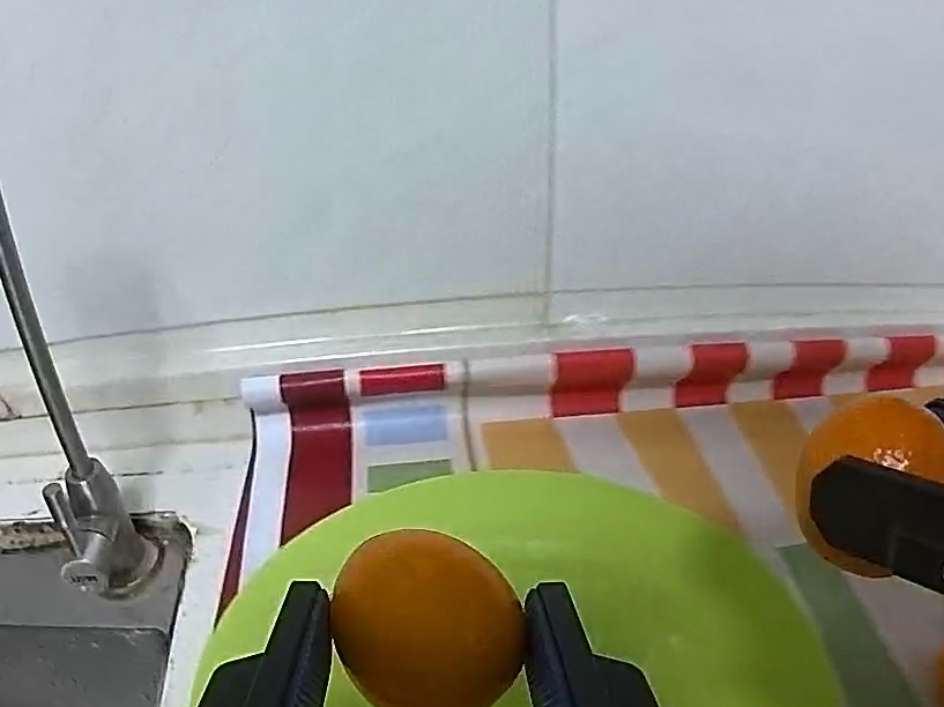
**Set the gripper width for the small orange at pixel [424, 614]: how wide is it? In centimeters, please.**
3.5 cm

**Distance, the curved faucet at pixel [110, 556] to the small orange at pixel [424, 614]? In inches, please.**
8.6 in

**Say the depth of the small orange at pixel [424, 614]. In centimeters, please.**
11.3 cm

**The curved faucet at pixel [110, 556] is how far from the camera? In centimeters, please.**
28.2 cm

